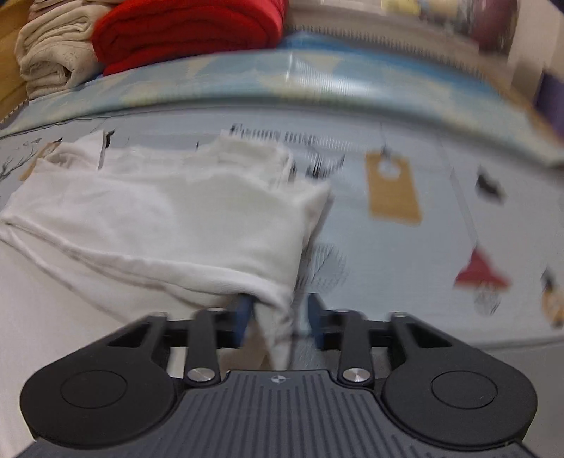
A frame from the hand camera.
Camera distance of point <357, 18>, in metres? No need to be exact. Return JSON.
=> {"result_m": 0.74}
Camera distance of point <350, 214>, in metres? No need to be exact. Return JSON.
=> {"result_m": 0.25}
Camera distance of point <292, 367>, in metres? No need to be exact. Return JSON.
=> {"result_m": 0.15}
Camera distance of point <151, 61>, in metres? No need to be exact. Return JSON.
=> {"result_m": 0.57}
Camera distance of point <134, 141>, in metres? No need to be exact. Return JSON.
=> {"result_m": 0.34}
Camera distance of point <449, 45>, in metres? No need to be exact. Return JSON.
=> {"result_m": 0.70}
